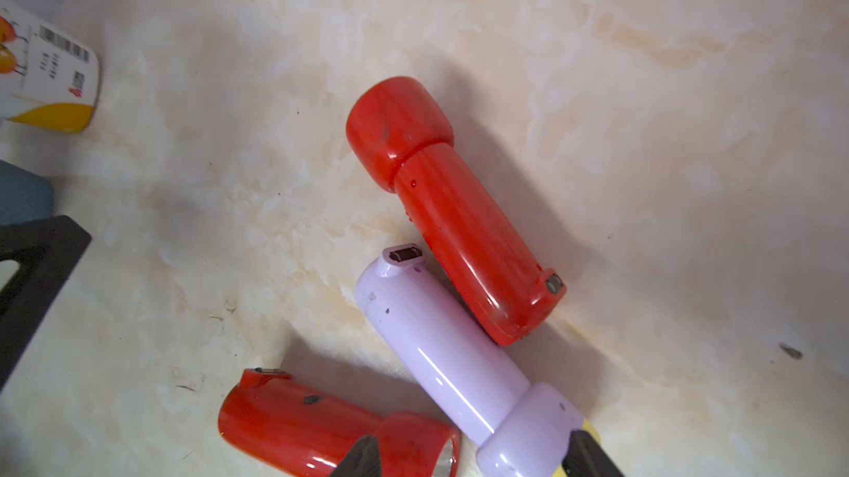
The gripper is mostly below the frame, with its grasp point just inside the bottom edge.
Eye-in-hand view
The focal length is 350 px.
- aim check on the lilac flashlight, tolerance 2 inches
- yes
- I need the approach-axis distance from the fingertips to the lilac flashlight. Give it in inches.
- 1.3 inches
